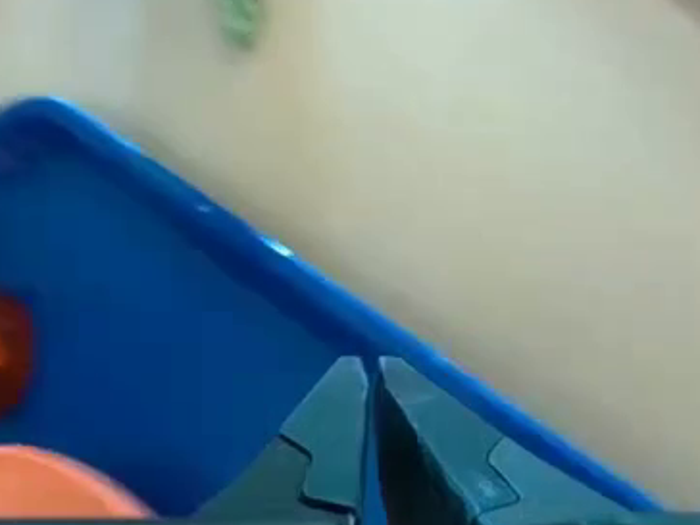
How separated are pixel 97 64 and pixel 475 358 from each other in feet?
0.87

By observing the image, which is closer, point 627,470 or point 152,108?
point 627,470

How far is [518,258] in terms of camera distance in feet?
0.82

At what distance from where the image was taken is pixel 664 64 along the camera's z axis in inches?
9.52

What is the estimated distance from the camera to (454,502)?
6.4 cm

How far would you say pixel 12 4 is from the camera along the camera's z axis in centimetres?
38.5

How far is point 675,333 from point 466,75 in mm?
132

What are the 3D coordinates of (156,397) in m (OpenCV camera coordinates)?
(-0.085, 0.059, 0.266)

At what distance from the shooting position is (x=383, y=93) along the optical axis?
276mm

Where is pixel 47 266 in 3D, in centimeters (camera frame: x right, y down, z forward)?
(-15.3, 0.2, 30.7)

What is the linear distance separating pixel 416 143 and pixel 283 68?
76 millimetres

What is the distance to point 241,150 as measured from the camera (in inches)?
11.76

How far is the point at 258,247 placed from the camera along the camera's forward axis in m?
0.26

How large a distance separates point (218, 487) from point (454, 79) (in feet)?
0.65

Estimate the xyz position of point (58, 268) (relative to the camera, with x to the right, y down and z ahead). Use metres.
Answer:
(-0.144, 0.003, 0.300)

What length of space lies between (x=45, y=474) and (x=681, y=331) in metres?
0.25

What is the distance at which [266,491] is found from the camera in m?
0.06

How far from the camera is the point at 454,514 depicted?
6.4 cm

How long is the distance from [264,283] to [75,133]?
0.13 metres

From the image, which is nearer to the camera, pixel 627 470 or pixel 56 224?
pixel 627 470
